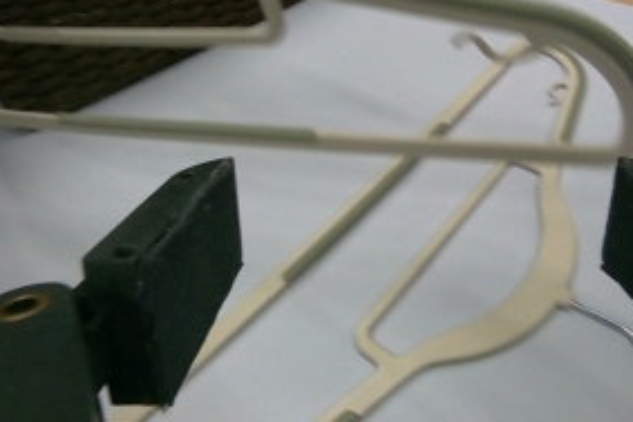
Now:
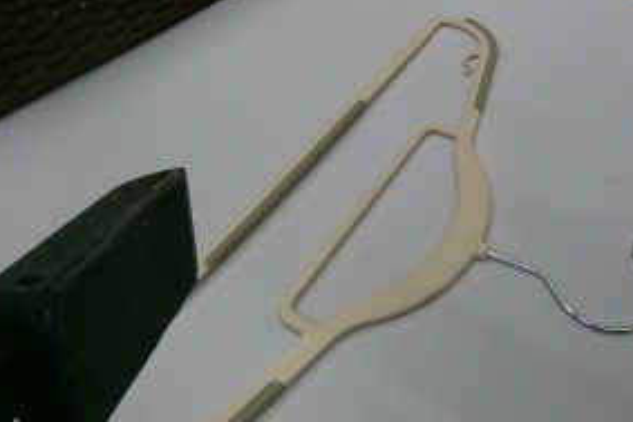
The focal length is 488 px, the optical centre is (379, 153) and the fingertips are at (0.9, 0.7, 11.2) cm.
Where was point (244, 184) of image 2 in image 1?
[321, 198]
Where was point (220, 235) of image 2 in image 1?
[298, 250]
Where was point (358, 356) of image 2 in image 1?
[435, 395]
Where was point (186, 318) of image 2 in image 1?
[263, 330]
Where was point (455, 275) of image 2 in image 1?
[536, 322]
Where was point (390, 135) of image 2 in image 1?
[471, 162]
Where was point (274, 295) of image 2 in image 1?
[349, 320]
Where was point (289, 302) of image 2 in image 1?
[365, 329]
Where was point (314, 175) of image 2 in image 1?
[392, 197]
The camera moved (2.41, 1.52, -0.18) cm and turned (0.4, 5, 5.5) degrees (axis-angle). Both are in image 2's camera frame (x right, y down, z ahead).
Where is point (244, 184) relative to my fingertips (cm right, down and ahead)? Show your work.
Match in image 1: (321, 198)
Lens distortion: small
With the camera's turn undone = (321, 198) rotated by (-0.4, -5, -5.5) degrees = (282, 210)
Shift in x = 282 - 244 = 38 px
Pixels from centre = 282 - 379 = -97 px
Depth = (focal length * move right - pixels from centre * move ahead) / shift = (488 * 2.41 - (-97) * (-0.18)) / 38 = (1176.08 - 17.46) / 38 = 1158.62 / 38 = 30.5 cm
Right of the camera = (x - centre x) * depth / focal length = (244 - 379) * 30.5 / 488 = -8.4 cm
Down from the camera = (y - centre y) * depth / focal length = (184 - 153) * 30.5 / 488 = 1.9 cm
From the fingertips = (right, down, depth) - fingertips = (-8.4, 1.9, 30.5) - (0.9, 0.7, 11.2) = (-9.3, 1.2, 19.3) cm
Between the fingers? no
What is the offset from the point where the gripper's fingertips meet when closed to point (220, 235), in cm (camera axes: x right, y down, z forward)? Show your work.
Match in image 1: (298, 250)
Lens distortion: small
With the camera's turn undone = (298, 250) rotated by (-0.4, -5, -5.5) degrees = (264, 265)
Shift in x = 264 - 220 = 44 px
Pixels from centre = 264 - 379 = -115 px
Depth = (focal length * move right - pixels from centre * move ahead) / shift = (488 * 2.41 - (-115) * (-0.18)) / 44 = (1176.08 - 20.7) / 44 = 1155.38 / 44 = 26.3 cm
Right of the camera = (x - centre x) * depth / focal length = (220 - 379) * 26.3 / 488 = -8.6 cm
Down from the camera = (y - centre y) * depth / focal length = (235 - 153) * 26.3 / 488 = 4.4 cm
From the fingertips = (right, down, depth) - fingertips = (-8.6, 4.4, 26.3) - (0.9, 0.7, 11.2) = (-9.5, 3.7, 15.1) cm
Between the fingers? no
